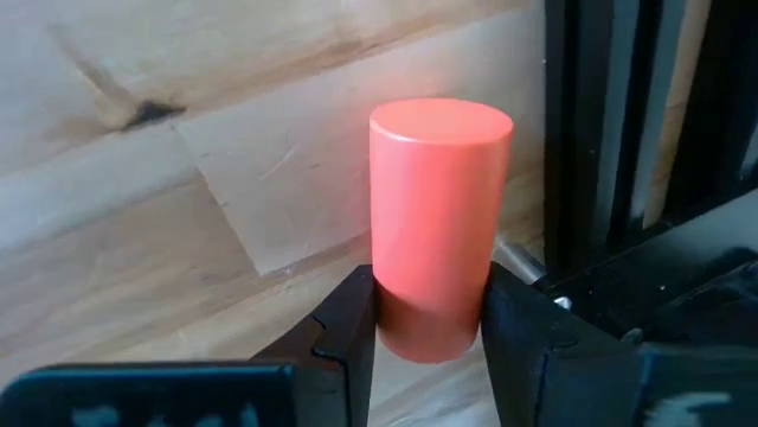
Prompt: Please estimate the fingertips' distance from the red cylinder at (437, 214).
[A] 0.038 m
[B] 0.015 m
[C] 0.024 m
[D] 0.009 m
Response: [A]

